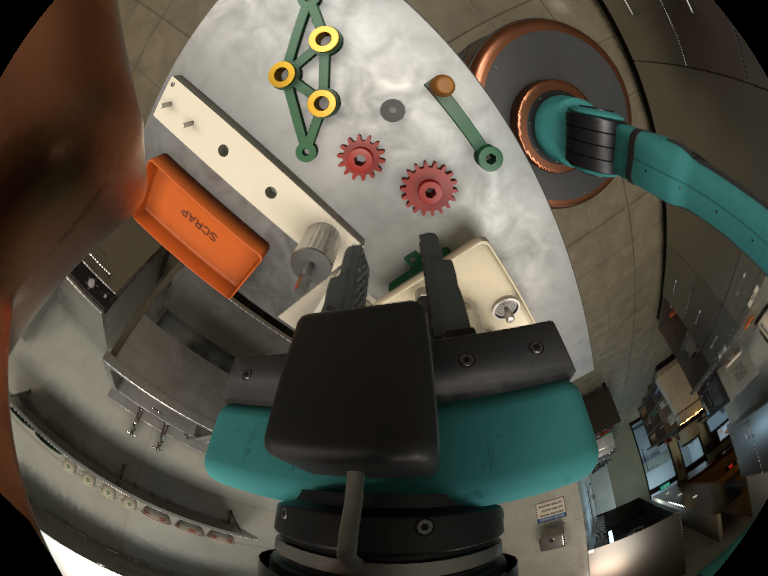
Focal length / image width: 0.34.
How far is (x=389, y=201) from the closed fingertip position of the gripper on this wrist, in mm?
218

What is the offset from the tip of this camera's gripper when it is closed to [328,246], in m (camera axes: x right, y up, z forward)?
(-0.074, 0.030, 0.162)

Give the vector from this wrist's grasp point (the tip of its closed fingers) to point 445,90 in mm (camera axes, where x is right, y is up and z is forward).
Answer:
(54, 169, 43)

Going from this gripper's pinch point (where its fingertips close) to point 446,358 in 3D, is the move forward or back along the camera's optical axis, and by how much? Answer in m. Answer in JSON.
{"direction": "back", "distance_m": 0.088}

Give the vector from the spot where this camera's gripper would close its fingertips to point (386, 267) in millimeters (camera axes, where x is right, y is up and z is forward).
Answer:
(-1, 12, 268)

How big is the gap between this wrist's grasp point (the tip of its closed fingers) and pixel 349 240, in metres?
0.224

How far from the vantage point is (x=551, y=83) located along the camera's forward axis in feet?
1.324

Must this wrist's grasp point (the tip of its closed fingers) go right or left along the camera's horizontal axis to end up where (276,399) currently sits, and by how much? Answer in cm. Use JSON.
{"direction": "left", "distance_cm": 2.7}

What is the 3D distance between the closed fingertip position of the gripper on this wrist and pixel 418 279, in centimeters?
18.7

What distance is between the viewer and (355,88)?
0.252 meters

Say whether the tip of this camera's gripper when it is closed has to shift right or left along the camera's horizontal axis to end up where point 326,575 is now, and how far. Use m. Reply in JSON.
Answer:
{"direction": "left", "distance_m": 0.017}

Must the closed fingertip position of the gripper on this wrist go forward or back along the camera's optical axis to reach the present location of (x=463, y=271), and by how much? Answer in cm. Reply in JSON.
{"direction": "forward", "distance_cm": 18.2}

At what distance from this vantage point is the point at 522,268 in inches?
16.36

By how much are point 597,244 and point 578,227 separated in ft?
0.745

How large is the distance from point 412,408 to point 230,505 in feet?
6.402

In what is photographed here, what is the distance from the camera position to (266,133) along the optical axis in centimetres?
28.6

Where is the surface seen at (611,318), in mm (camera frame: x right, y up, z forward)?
(1898, -255, 1616)

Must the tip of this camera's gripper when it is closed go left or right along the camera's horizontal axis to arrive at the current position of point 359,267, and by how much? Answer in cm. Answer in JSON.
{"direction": "left", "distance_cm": 1.8}

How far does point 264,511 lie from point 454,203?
6.682 ft

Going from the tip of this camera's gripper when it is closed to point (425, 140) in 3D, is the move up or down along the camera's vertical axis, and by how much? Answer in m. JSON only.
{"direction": "up", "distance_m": 0.164}
